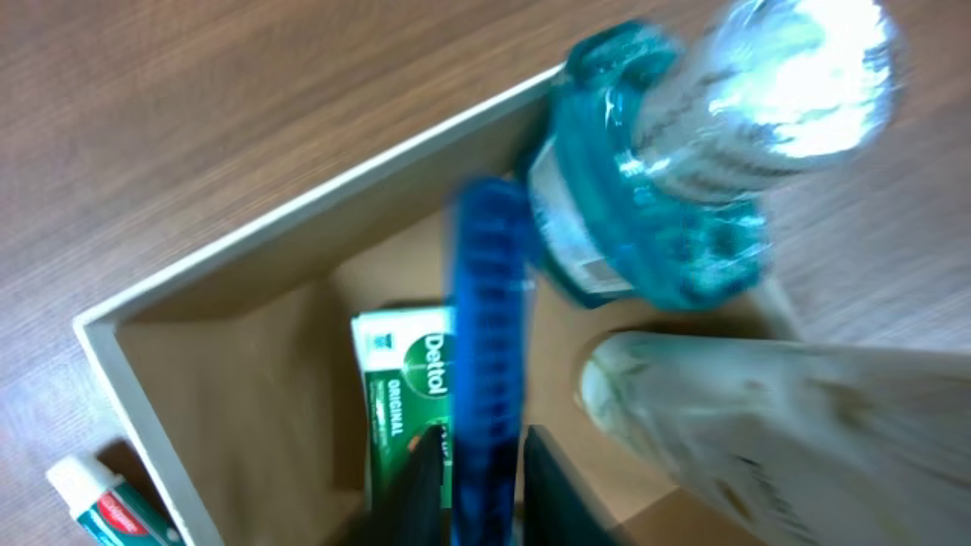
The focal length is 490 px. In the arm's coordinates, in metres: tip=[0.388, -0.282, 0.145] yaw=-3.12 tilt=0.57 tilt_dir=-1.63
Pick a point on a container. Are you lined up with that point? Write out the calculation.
Container: pixel (217, 343)
Spot straight below the gripper: (481, 448)
Gap right in the picture: about -0.110 m
Gap up in the picture: about 0.015 m
Picture right, in the arm's axes = (cos(yaw), sin(yaw)) = (cos(-3.12), sin(-3.12)) = (-1.000, -0.022)
Picture up, in the arm's axes = (-sin(yaw), cos(yaw)) = (0.022, -1.000)
Move = gap right * picture right + gap up * picture up = -0.110 * (-1.000, -0.022) + 0.015 * (0.022, -1.000) = (0.110, -0.013) m
Goal = tip + move = (0.388, -0.282) + (0.110, -0.013) = (0.498, -0.295) m
Distance to move = sqrt(0.110^2 + (-0.013)^2) = 0.111 m
Lined up (within 0.02 m)? 0.111 >= 0.02, so no
